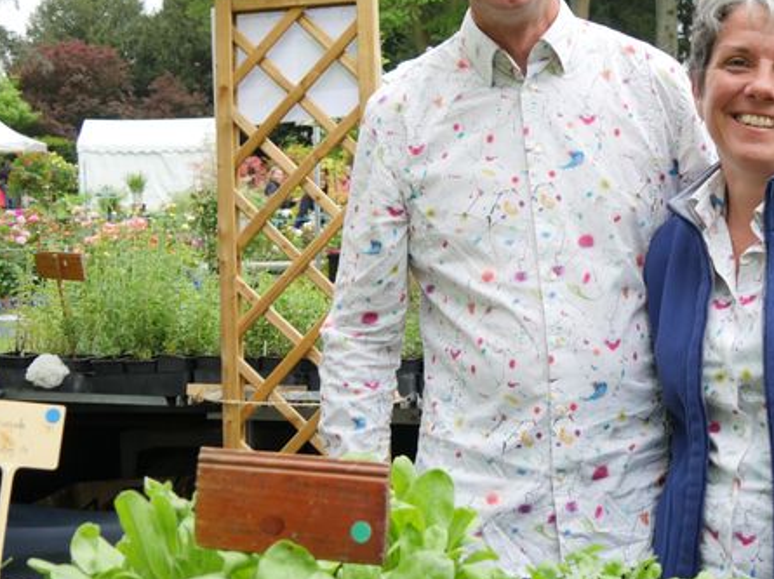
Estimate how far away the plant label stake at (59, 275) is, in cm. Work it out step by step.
Edge pixels: (59, 251), (67, 352)
Real size ≈ 31.1 cm
Apparent size = √((67 − 59)² + (352 − 251)²) = 101 px
Focal length ≈ 1120 px
Depth = focal length × real size ÷ apparent size = 1120 × 31.1 ÷ 101 = 344.9 cm
